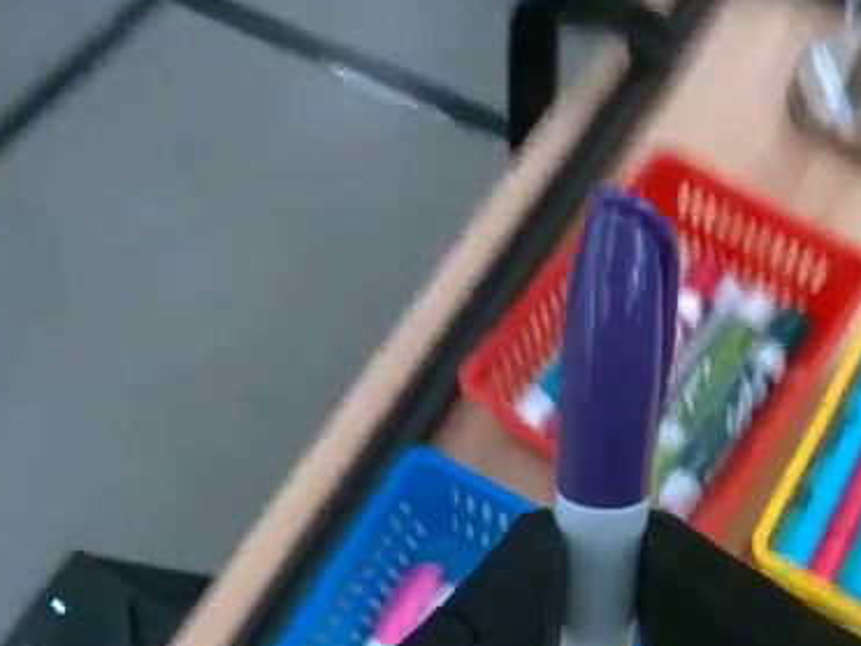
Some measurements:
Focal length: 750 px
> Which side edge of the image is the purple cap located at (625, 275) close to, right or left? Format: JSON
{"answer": "right"}
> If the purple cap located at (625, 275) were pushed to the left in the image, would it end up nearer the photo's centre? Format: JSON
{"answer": "yes"}
